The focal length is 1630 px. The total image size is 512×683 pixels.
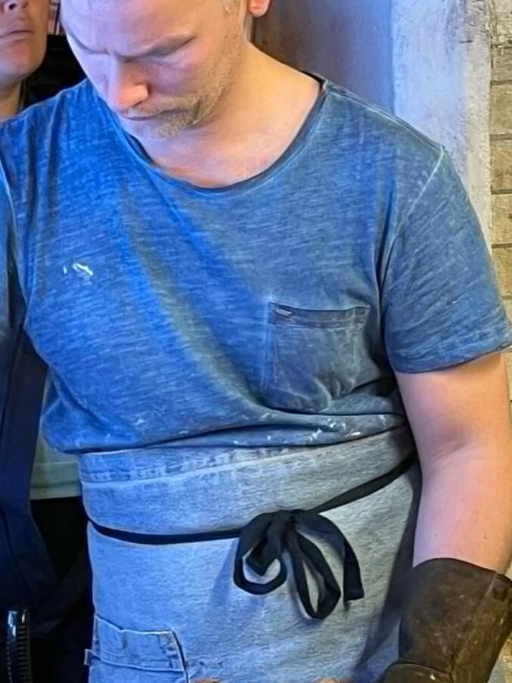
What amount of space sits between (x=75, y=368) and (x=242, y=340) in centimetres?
16

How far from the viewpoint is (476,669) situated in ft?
4.88

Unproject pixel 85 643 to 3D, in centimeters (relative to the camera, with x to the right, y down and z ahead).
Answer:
(-23, 41, 219)

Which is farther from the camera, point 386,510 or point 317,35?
point 317,35

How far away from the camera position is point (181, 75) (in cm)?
136

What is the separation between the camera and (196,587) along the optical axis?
5.13 feet

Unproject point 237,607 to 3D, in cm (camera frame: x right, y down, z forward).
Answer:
(-2, 26, 156)

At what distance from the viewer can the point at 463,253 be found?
1.52 meters

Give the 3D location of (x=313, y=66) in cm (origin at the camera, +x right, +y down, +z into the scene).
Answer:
(9, -44, 263)

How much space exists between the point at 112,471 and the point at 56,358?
0.41ft

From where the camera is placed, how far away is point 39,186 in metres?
1.51

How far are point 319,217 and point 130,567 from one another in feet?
1.32

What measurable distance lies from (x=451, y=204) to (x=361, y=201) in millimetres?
88

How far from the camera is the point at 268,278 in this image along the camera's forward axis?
4.88 ft

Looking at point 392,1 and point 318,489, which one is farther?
point 392,1

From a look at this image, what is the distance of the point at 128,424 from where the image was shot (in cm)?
154

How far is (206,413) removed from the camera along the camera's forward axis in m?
1.51

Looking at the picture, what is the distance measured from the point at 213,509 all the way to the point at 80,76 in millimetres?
1102

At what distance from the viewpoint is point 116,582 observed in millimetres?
1634

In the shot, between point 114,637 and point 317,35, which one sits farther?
point 317,35

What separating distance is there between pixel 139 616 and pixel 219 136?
0.49m
